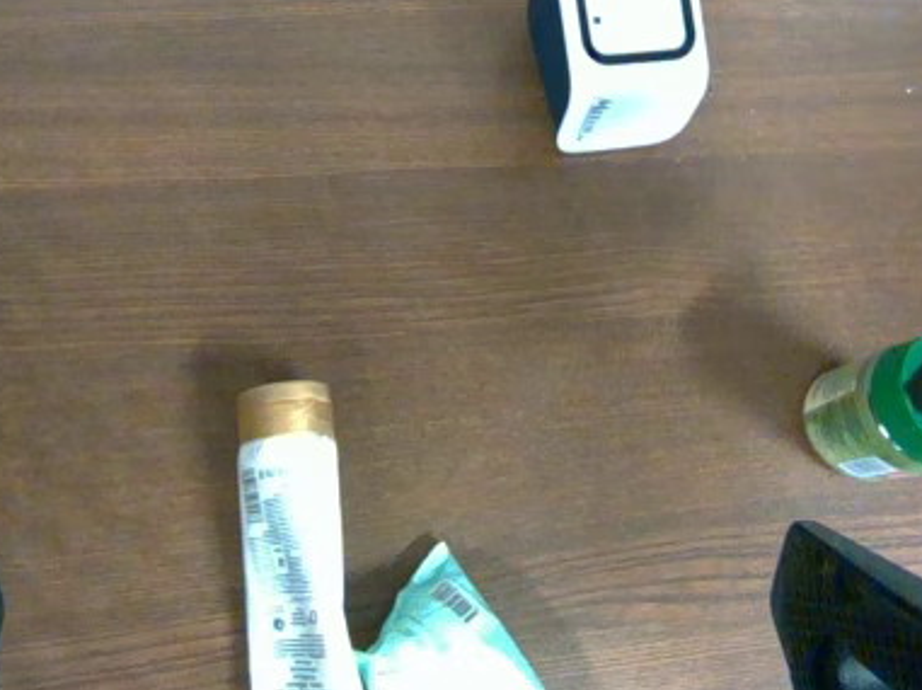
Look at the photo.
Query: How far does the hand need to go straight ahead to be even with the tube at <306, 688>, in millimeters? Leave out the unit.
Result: 164
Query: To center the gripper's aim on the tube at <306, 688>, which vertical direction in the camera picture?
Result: down
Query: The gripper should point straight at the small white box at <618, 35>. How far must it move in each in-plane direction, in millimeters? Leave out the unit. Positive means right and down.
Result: +130, -7
